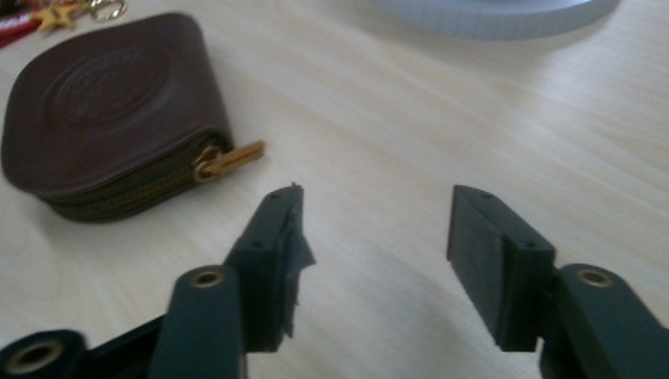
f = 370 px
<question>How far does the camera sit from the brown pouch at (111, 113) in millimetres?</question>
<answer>About 150mm</answer>
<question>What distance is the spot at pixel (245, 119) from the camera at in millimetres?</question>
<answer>About 183mm</answer>
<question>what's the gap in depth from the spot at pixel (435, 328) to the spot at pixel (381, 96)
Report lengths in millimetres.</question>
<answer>About 63mm</answer>
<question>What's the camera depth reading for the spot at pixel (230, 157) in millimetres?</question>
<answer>About 154mm</answer>
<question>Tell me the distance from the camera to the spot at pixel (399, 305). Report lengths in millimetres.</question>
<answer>About 125mm</answer>
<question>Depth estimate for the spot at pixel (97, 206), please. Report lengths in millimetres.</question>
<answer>About 143mm</answer>
